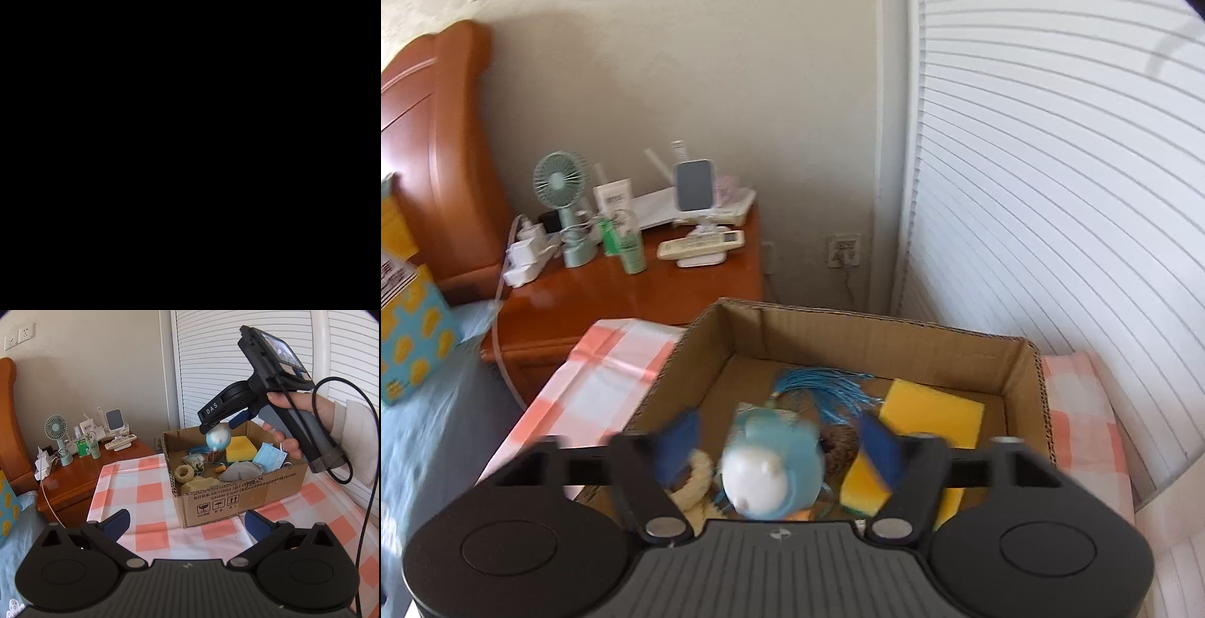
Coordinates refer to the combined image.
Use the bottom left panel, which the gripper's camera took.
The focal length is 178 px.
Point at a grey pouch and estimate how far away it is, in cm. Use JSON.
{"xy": [241, 471], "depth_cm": 30.9}
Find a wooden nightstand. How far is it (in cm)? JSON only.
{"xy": [94, 464], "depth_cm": 57.9}
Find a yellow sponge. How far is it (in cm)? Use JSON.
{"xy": [240, 450], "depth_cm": 37.5}
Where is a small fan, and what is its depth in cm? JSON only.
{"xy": [55, 428], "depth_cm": 53.3}
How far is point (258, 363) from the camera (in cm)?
15.7
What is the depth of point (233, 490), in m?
0.249
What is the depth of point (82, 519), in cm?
52.6
